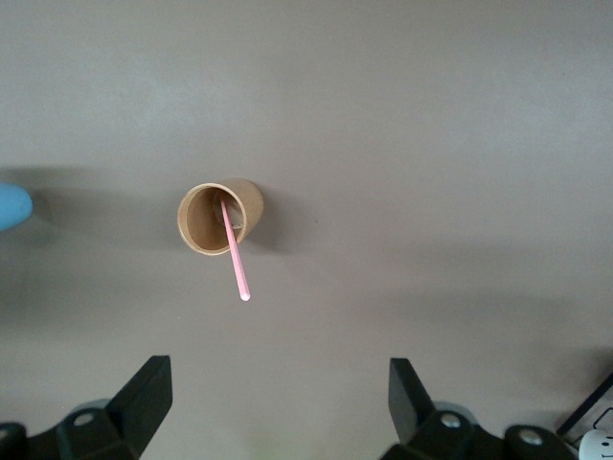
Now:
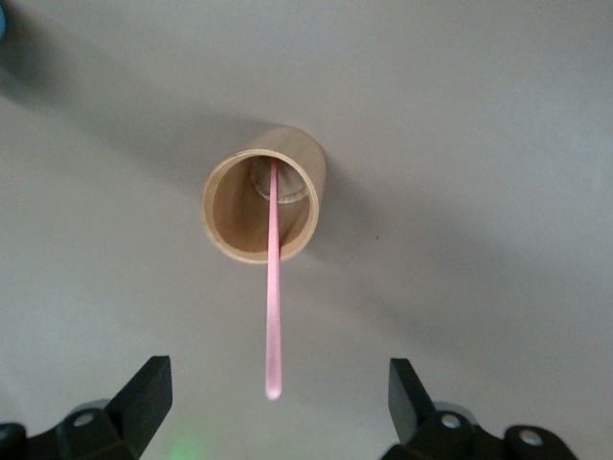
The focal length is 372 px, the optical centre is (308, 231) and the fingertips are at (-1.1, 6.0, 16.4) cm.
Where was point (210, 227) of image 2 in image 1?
[188, 240]
